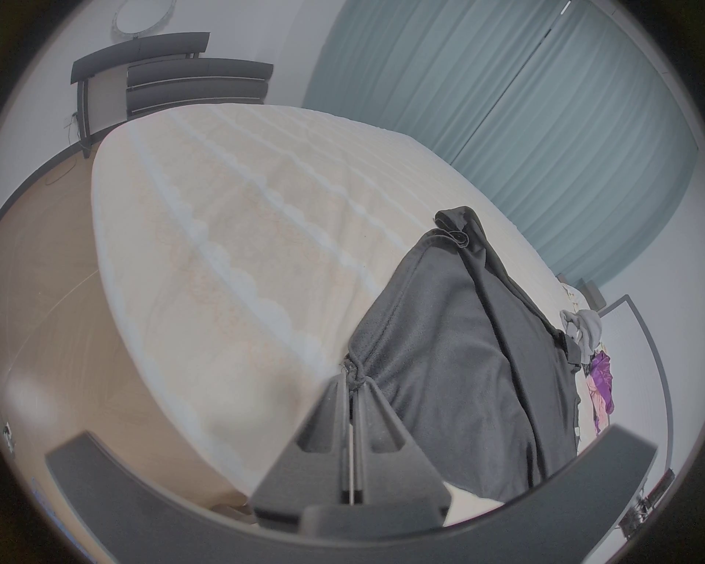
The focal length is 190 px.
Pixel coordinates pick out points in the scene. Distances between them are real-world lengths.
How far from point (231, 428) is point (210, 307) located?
65mm

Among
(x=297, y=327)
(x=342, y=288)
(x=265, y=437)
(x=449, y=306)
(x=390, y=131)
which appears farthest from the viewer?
(x=390, y=131)

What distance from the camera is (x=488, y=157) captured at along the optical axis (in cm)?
104.1

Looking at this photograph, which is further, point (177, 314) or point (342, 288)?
point (342, 288)

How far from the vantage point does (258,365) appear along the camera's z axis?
89 mm

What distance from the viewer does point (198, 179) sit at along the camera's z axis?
5.27 inches

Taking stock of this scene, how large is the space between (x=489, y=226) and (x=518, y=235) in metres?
0.570

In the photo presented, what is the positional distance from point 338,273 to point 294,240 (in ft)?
0.142

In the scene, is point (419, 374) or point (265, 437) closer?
point (265, 437)

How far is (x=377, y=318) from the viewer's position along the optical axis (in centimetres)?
12.3

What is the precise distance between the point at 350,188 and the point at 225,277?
180mm

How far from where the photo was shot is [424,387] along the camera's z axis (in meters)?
0.109

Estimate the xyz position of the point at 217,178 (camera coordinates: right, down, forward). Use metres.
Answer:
(-0.128, -0.099, 0.144)

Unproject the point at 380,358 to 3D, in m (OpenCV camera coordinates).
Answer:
(0.017, 0.046, 0.108)

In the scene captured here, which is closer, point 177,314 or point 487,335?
point 177,314

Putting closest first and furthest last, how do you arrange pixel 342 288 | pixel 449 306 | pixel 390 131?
1. pixel 342 288
2. pixel 449 306
3. pixel 390 131

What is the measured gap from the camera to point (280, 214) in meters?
0.151

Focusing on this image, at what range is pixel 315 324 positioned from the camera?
0.113 m

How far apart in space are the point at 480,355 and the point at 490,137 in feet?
5.299

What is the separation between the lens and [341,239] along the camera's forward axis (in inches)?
6.42

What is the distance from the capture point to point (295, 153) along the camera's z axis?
0.741ft

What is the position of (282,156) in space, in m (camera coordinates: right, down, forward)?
(-0.089, -0.160, 0.208)
